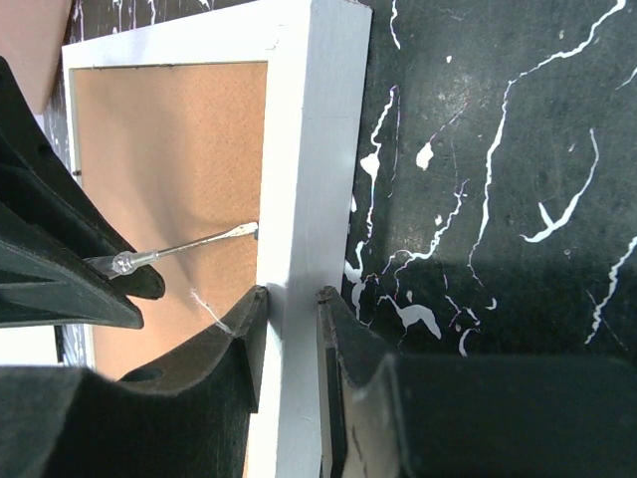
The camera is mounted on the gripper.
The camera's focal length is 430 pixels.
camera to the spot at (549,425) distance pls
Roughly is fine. 31 mm.
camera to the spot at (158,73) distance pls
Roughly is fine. 225 mm.
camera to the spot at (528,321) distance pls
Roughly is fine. 106 mm.
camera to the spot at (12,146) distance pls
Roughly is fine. 171 mm.
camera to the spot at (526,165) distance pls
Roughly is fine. 102 mm.
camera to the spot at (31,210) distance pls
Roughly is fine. 185 mm.
